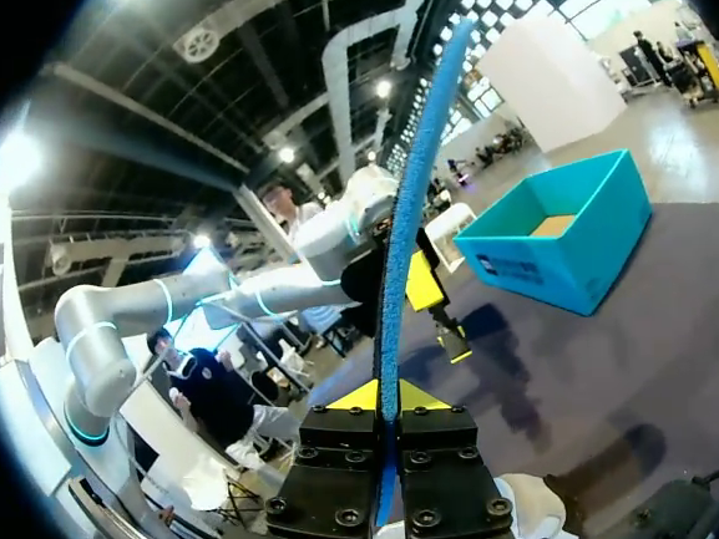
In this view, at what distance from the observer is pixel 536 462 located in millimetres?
170

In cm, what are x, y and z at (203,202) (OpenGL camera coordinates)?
(-398.3, 173.1, -567.4)

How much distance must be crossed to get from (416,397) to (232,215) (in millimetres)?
7800

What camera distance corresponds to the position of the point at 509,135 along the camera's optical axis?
5.598 m

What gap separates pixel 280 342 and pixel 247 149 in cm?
461.9

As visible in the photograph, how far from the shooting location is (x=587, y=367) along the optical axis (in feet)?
0.688

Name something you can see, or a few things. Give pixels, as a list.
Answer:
- insole [404, 214]
- shoe [530, 508]

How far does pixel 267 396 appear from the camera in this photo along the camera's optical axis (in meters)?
3.089

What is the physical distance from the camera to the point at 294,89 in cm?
482.3

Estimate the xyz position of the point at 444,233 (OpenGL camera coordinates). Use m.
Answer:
(0.688, 0.303, -2.062)

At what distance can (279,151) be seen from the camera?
6.326 m

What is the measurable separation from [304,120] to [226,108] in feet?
8.056

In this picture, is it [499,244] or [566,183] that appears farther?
[566,183]

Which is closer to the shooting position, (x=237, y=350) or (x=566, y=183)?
(x=566, y=183)

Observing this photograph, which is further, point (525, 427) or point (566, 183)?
point (566, 183)

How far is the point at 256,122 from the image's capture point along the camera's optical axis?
16.390ft

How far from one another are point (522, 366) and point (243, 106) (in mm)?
5940

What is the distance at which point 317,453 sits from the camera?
0.066m
